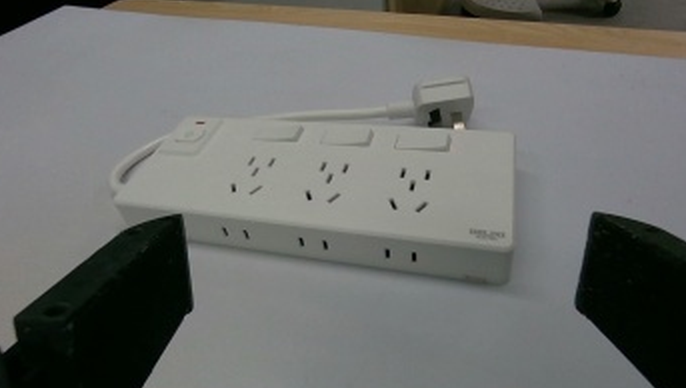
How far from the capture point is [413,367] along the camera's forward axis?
0.580 ft

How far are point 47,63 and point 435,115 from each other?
1.461 feet

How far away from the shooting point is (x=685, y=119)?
10.51 inches

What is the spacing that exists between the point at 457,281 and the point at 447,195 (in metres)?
0.042

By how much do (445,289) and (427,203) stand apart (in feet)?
0.137

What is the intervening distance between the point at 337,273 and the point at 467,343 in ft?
0.229

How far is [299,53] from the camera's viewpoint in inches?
16.08

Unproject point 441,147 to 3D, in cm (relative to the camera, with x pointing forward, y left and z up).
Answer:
(23.8, -5.3, 2.6)

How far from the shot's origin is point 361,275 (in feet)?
0.701

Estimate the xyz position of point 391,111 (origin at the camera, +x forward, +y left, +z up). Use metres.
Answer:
(0.280, -0.031, 0.053)

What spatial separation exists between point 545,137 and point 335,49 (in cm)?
21.3

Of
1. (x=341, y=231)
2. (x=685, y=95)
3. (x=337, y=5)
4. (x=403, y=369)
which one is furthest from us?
(x=337, y=5)

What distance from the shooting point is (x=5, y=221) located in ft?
0.927

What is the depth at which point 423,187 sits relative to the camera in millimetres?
219

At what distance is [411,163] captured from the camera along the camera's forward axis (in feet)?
0.767

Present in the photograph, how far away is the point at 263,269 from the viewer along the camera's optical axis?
224 mm

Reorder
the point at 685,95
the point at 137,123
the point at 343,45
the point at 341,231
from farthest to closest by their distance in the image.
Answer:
the point at 343,45
the point at 137,123
the point at 685,95
the point at 341,231

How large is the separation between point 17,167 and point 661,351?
39.8 cm

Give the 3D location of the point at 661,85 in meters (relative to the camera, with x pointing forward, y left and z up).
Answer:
(0.298, -0.220, 0.075)

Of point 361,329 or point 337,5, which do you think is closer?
point 361,329

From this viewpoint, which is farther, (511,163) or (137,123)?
(137,123)

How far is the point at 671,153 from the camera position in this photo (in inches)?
9.76

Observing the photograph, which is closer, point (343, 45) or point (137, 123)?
point (137, 123)
